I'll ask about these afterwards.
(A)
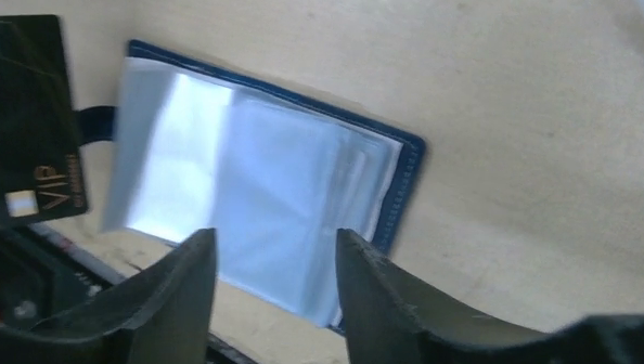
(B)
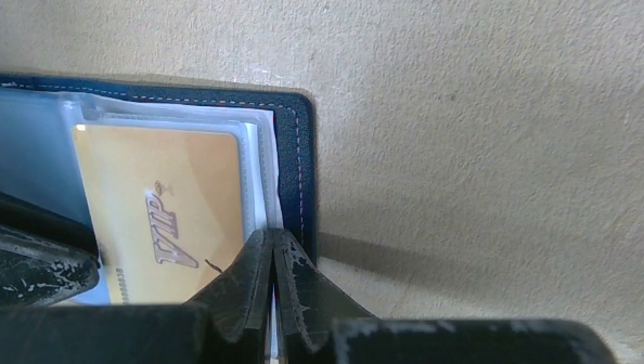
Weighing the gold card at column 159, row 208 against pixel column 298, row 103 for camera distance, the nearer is pixel column 298, row 103.
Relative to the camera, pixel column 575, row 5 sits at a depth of 9.9 cm.
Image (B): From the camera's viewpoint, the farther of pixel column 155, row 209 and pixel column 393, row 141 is pixel column 155, row 209.
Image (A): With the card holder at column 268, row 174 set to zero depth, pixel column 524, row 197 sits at -3.2 cm.
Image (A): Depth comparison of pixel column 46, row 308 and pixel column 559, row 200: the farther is pixel column 46, row 308.
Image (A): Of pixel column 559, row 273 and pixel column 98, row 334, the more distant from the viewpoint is pixel column 559, row 273.
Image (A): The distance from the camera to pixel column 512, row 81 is 17.5 cm.
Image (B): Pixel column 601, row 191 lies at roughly 11.5 cm from the camera.
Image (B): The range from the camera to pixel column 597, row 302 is 12.9 cm.
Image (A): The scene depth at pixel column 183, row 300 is 9.4 cm.
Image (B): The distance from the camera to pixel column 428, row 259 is 14.0 cm.
